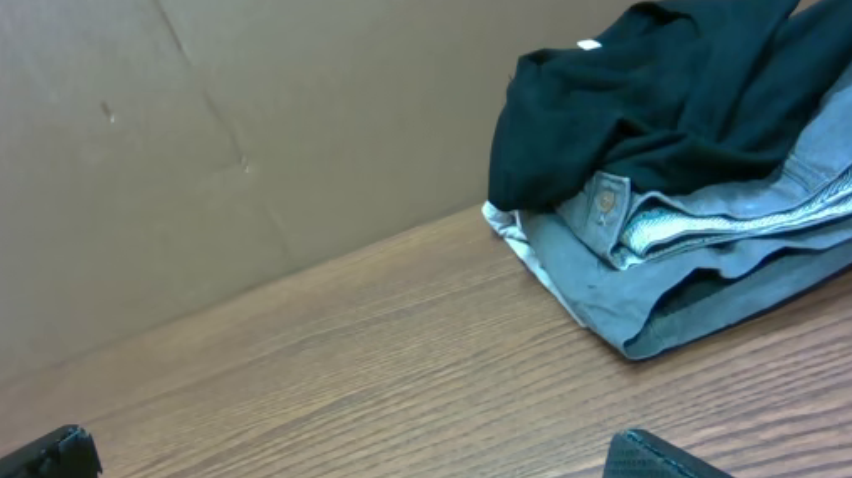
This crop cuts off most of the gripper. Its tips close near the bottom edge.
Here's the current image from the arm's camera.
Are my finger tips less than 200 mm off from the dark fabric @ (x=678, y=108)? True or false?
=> false
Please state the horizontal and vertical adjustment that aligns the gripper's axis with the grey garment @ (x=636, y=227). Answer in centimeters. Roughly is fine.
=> right: 18 cm / down: 5 cm
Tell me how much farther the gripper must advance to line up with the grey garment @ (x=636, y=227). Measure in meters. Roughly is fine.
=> about 0.25 m
